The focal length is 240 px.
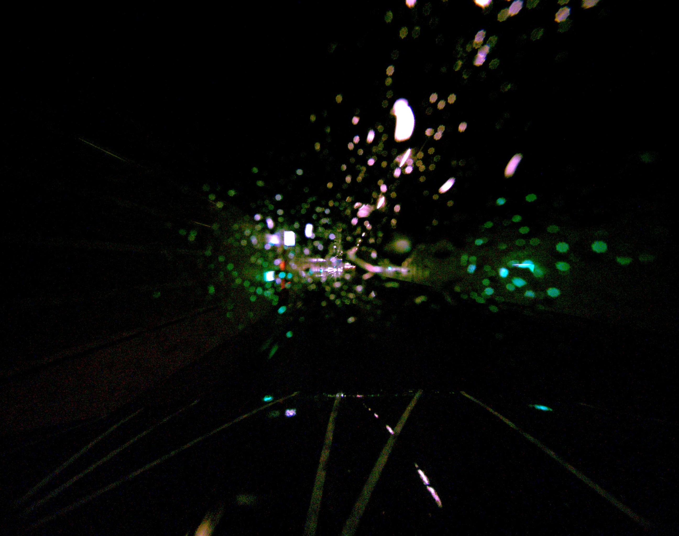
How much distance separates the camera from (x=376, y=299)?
11.8 meters

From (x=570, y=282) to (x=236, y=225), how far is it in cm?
893

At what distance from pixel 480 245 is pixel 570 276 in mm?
4475

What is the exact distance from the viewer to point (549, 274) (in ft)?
23.5

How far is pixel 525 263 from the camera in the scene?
319 inches

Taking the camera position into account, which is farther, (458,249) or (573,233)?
(458,249)

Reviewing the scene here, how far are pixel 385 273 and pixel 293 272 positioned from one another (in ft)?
89.3

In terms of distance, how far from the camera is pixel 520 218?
7.66 metres

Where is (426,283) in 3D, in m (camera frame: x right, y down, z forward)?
(6.56, 0.95, 18.25)

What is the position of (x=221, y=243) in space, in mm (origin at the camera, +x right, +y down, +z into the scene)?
(-2499, -571, 4986)

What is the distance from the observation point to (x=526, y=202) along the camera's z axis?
798 cm

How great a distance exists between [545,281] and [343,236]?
20.7m

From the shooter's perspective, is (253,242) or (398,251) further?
(398,251)

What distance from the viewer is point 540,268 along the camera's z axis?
749 centimetres

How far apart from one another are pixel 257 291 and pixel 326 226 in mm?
12970

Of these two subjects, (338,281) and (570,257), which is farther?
(338,281)

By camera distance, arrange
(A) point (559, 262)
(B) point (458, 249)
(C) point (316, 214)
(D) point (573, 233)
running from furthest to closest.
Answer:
(C) point (316, 214), (B) point (458, 249), (A) point (559, 262), (D) point (573, 233)

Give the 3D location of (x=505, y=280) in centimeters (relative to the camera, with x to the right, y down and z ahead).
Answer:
(633, 38, 914)

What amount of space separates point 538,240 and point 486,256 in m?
2.83

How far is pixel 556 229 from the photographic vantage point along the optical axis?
22.6 feet

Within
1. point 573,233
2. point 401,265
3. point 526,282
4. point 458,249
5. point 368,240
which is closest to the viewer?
point 573,233

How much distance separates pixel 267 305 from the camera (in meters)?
7.99

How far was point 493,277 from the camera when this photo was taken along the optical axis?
9939mm
